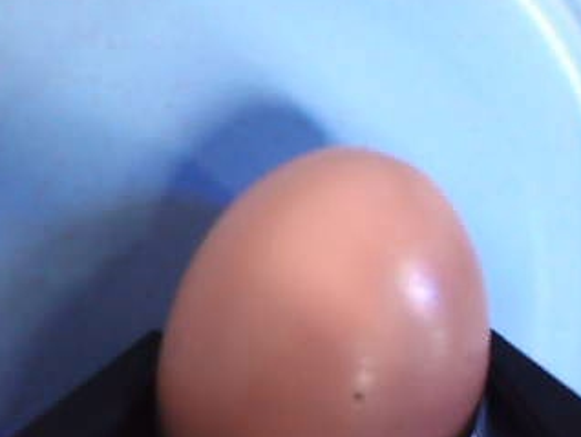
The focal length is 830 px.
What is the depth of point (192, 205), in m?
0.141
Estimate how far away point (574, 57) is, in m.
0.176
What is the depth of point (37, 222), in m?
0.128
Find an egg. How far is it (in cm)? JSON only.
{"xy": [320, 375], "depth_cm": 9.1}
